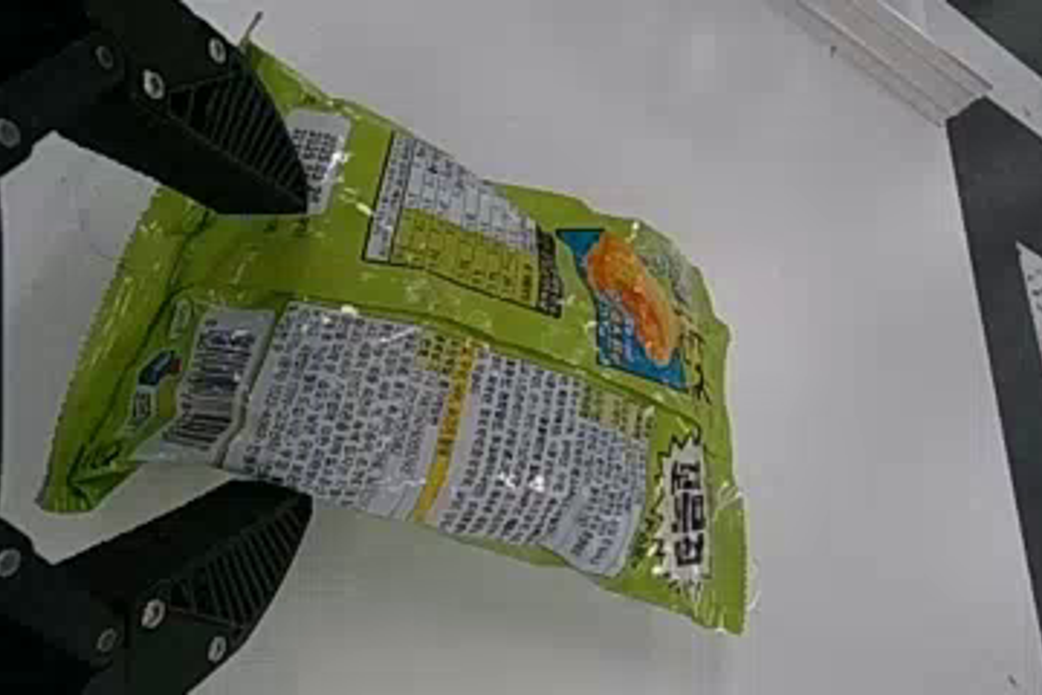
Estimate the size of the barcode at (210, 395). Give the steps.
Actual span ≈ 3.2 cm
Edges: (192, 446), (233, 332)
Apparent span = √((233 - 192)² + (446 - 332)²) = 121 px
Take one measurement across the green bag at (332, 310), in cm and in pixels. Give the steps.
Actual span ≈ 22.6 cm
Edges: (119, 272), (723, 380)
Apparent span = √((723 - 119)² + (380 - 272)²) = 614 px
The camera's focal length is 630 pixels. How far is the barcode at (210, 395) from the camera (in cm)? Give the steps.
Depth = focal length · actual span / apparent span = 630 · 3.2 / 121 = 16.7 cm
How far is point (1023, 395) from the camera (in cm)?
192.9
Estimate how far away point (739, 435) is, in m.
0.306
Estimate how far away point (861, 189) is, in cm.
44.6
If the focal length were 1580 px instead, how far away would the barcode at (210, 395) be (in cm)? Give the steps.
Depth = focal length · actual span / apparent span = 1580 · 3.2 / 121 = 41.8 cm
